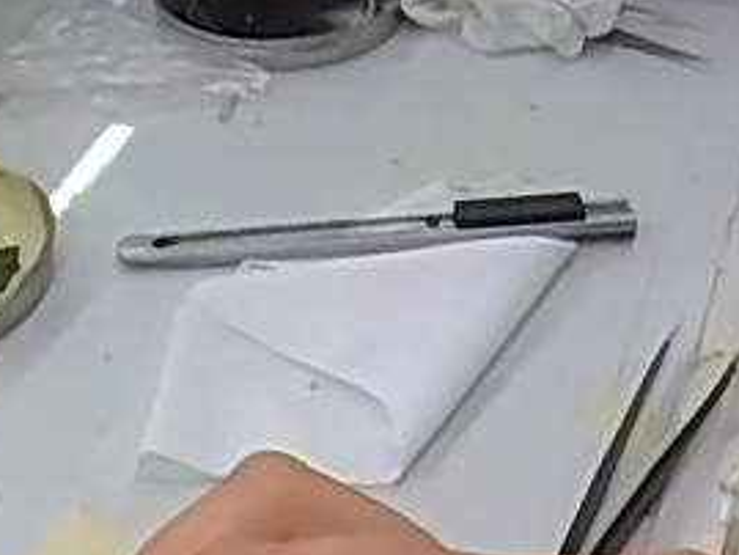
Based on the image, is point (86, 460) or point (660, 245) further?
point (660, 245)

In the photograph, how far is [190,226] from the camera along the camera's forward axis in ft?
1.311

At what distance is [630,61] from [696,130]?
0.130ft

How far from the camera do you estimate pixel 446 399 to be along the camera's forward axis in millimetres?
343

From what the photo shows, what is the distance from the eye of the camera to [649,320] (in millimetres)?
367

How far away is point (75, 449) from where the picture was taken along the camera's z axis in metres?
0.342

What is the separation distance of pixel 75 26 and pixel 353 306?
0.162 m

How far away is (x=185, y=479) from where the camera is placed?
1.080 feet

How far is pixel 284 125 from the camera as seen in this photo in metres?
0.440

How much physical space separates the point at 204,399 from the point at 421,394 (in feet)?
0.156

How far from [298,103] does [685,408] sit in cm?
15.6

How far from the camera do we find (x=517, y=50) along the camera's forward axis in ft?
1.535

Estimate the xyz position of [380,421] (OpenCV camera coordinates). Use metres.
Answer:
(0.002, 0.031, 0.340)

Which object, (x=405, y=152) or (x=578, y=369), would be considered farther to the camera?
(x=405, y=152)

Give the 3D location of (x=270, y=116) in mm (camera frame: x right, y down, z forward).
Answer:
(-28, -45, 444)

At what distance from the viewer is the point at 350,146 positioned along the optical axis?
0.430 m

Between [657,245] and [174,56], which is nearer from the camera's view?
[657,245]

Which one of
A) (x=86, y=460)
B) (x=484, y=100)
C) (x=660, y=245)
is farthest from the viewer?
(x=484, y=100)

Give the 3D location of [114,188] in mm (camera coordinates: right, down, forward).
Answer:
(-68, -24, 417)

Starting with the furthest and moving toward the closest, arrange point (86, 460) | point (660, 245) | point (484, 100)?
1. point (484, 100)
2. point (660, 245)
3. point (86, 460)

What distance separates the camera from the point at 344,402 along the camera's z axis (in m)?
0.347

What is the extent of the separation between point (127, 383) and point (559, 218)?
11.3cm

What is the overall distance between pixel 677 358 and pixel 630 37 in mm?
143
